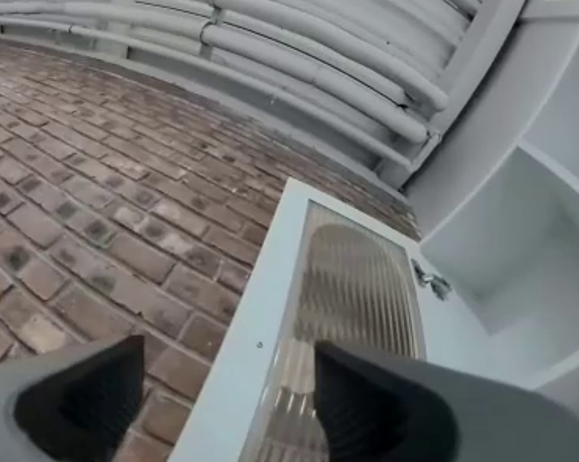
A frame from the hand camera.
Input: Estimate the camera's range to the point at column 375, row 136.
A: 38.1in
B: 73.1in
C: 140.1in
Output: A
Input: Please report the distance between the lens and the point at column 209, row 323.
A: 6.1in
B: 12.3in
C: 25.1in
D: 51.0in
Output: B
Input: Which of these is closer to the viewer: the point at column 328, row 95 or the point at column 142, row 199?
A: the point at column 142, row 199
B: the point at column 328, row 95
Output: A
